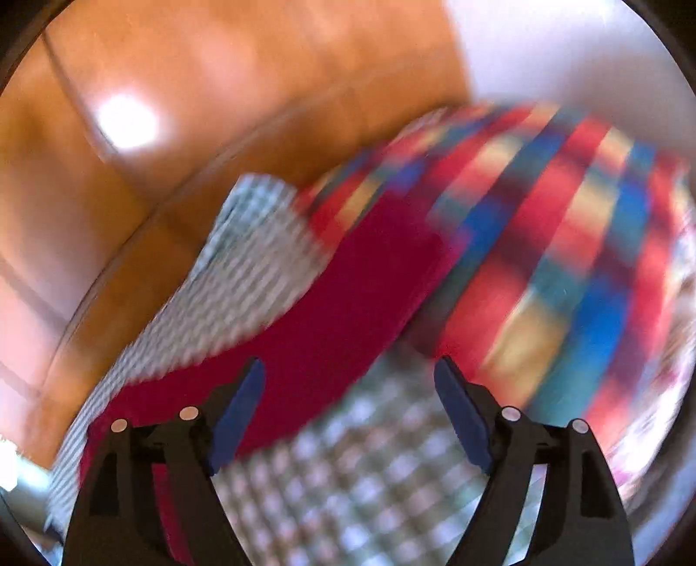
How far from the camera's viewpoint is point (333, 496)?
0.146 metres

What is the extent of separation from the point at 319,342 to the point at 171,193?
0.405m

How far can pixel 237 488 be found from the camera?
177 mm

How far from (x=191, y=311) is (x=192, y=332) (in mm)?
41

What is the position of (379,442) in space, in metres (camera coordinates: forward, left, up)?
(0.156, -0.021, -0.095)

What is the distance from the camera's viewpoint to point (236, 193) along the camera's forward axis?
0.425 metres

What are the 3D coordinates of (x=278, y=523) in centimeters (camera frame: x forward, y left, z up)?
(14.5, 5.2, -17.2)

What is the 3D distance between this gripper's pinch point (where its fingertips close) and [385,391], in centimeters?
5.9

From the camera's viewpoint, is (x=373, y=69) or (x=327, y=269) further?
(x=373, y=69)

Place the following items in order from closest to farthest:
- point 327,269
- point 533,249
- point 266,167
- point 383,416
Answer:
1. point 533,249
2. point 383,416
3. point 327,269
4. point 266,167

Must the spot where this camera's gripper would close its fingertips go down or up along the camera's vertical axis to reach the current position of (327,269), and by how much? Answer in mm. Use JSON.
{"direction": "up", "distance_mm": 63}

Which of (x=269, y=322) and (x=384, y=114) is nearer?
(x=269, y=322)

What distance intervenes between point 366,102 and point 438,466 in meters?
0.589

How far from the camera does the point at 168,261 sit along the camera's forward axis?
45.9 cm

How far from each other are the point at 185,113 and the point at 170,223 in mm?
209

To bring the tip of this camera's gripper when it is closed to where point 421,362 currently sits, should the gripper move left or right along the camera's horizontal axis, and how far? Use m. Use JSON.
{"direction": "right", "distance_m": 0.048}

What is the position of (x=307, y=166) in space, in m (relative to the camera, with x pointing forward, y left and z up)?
(0.491, 0.079, 0.255)

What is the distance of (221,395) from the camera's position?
0.081m

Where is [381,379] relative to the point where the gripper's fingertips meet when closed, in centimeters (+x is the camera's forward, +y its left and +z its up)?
(5.2, -2.3, -2.1)

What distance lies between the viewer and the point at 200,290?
1.218 ft

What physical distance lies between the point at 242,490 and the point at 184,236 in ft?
1.493

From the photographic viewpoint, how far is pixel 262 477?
17.5 centimetres

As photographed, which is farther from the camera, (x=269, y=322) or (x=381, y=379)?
(x=269, y=322)

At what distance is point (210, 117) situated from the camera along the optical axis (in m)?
0.344

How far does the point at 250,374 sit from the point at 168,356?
1.060ft

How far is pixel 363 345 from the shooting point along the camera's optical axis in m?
0.202

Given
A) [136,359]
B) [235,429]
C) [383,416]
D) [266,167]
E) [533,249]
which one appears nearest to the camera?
[235,429]
